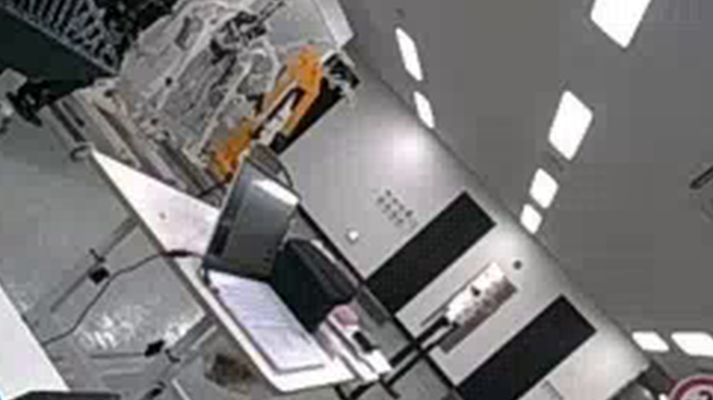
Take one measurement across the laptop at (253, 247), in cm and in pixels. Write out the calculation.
True size ≈ 37.7 cm
Opposite edges: (239, 170), (276, 368)
Size in the image = sqrt((276 - 239)^2 + (368 - 170)^2) = 201 px
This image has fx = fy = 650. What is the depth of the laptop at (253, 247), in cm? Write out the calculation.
Distance from the camera = focal length * true size / size in the image = 650 * 37.7 / 201 = 121.9 cm
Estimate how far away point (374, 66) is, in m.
8.26
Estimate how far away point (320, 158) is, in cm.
820.3
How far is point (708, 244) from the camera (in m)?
4.70
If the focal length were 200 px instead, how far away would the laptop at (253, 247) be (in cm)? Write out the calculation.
Distance from the camera = focal length * true size / size in the image = 200 * 37.7 / 201 = 37.5 cm
